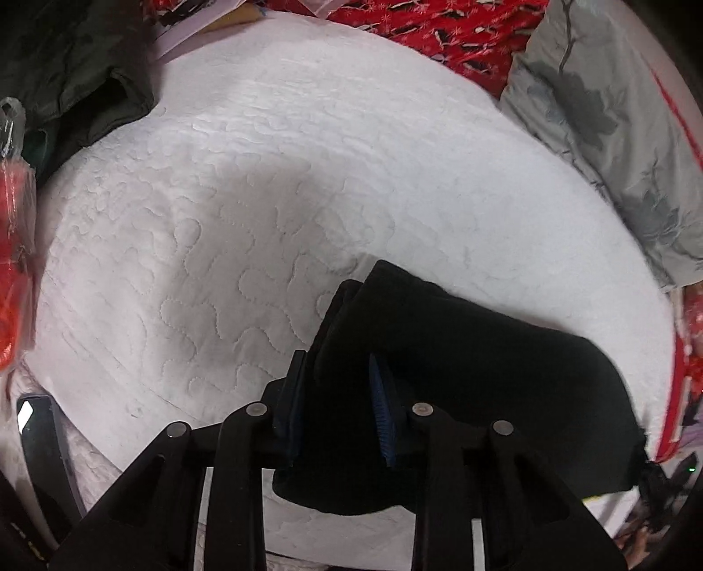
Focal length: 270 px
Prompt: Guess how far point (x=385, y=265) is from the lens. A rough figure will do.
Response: I'd say 0.13 metres.

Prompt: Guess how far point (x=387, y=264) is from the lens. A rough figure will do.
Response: I'd say 0.13 metres.

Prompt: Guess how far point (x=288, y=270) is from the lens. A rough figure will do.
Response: I'd say 0.13 metres.

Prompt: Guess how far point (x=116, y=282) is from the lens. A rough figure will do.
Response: I'd say 0.11 metres.

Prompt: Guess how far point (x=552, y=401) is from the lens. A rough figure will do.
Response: I'd say 0.12 metres.

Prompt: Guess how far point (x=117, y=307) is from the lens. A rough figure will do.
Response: I'd say 0.11 metres.

